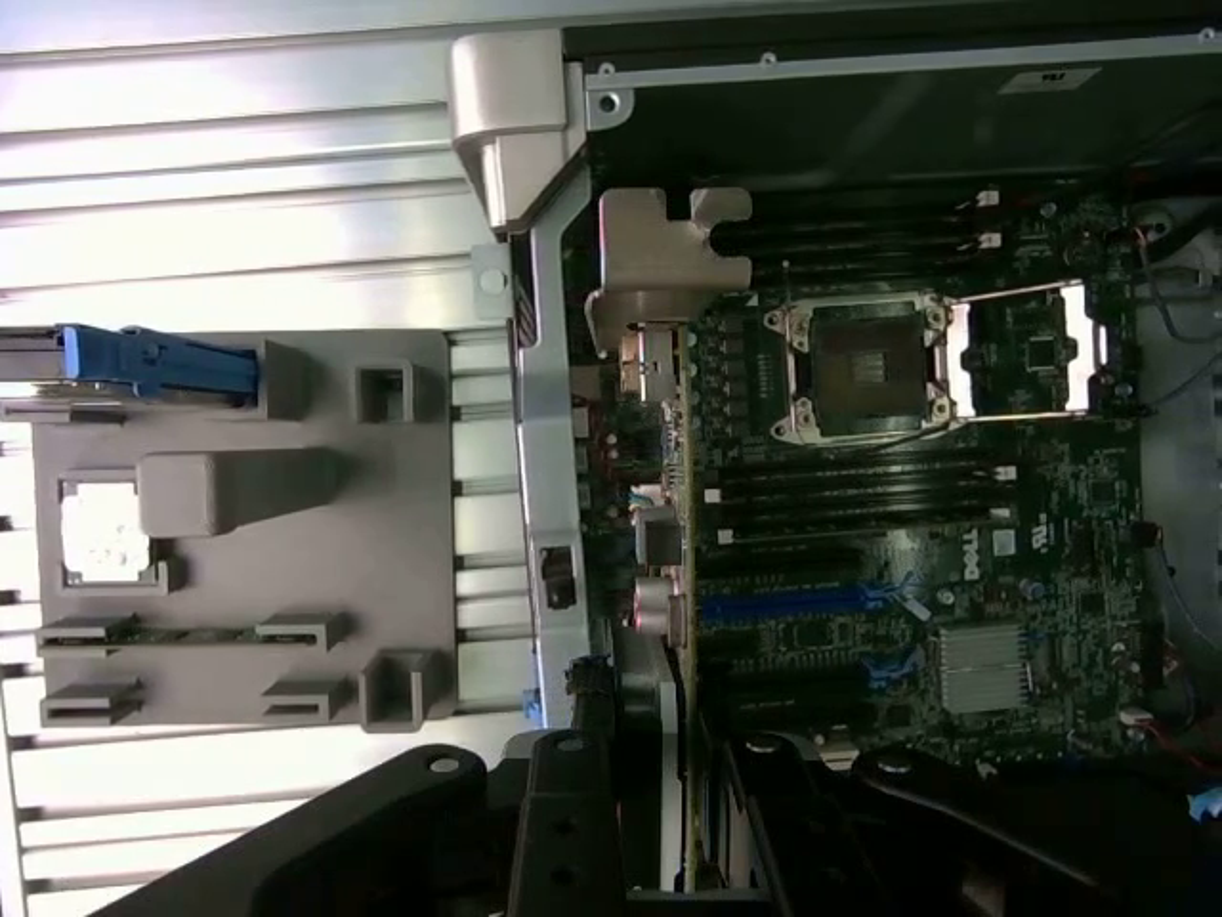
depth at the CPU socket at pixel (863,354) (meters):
0.380
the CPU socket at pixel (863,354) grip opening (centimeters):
8.0
